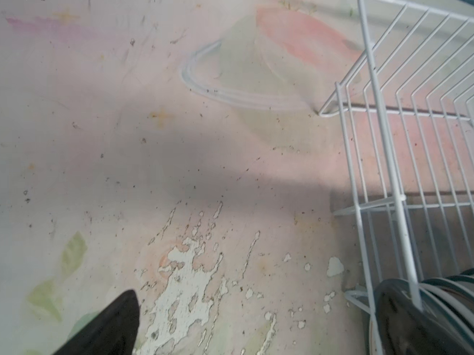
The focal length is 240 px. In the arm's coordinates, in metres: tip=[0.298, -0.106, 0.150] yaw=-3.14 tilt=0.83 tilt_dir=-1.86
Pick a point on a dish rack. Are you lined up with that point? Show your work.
Dish rack: at (437, 114)
Where the gripper would land if it went straight down: (206, 269)
Offset right in the image ≈ 0.321 m
Offset up in the image ≈ 0.187 m
Image right, in the arm's axes = (cos(yaw), sin(yaw)) = (cos(-3.14), sin(-3.14)) = (-1.000, -0.002)
Image up, in the arm's axes = (-sin(yaw), cos(yaw)) = (0.002, -1.000)
Move = offset right × image right + offset up × image up = 0.321 × (-1.000, -0.002) + 0.187 × (0.002, -1.000) = (-0.321, -0.188) m
New position = tip + move = (0.298, -0.106) + (-0.321, -0.188) = (-0.023, -0.294) m
Distance to move = √((-0.321)² + (-0.188)²) = 0.372 m
Lined up (within 0.02 m)? 0.372 ≥ 0.02, so no
